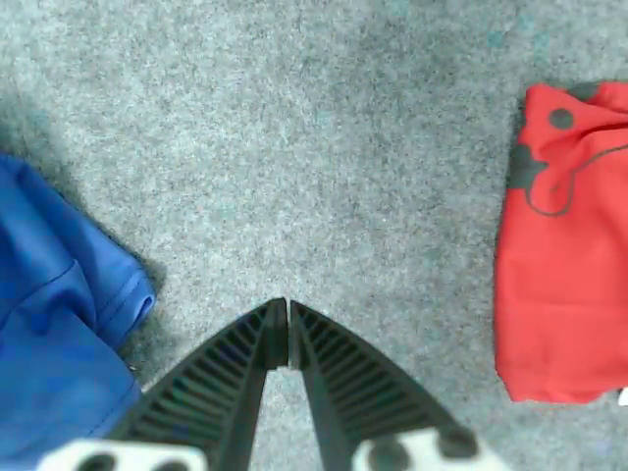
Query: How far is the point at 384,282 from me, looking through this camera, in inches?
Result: Its depth is about 9.2 in.
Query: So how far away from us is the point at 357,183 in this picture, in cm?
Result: It's roughly 22.2 cm from the lens.
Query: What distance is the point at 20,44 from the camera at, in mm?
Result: Roughly 206 mm.
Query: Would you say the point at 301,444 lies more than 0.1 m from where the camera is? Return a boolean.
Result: true
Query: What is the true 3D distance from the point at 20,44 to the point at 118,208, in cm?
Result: The distance is about 8.7 cm.
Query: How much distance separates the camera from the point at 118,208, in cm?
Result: The camera is 22.2 cm from the point at 118,208.
